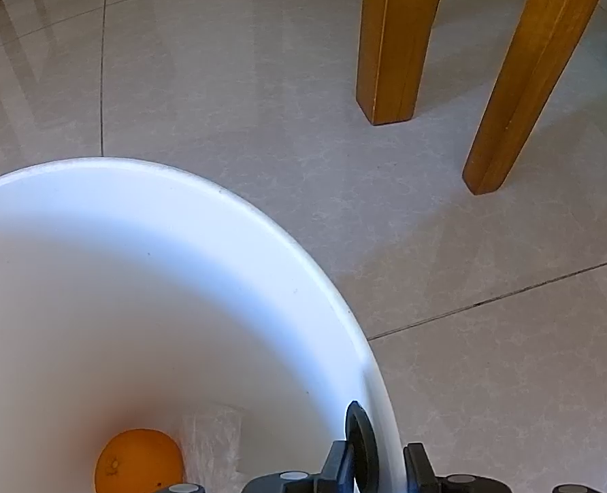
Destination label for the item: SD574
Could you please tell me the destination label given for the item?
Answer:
The destination label is SD574.
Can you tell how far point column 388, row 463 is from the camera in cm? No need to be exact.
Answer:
12
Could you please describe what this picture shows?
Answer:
The picture looks down into a white, round-rimmed container holding a round orange fruit and a piece of clear plastic, with two brown furniture legs on a tiled floor beyond it and dark gripper parts along the bottom edge.
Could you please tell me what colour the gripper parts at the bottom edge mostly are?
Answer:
The gripper parts are mostly black or dark grey.
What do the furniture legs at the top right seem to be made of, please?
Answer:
They seem to be made of wood.
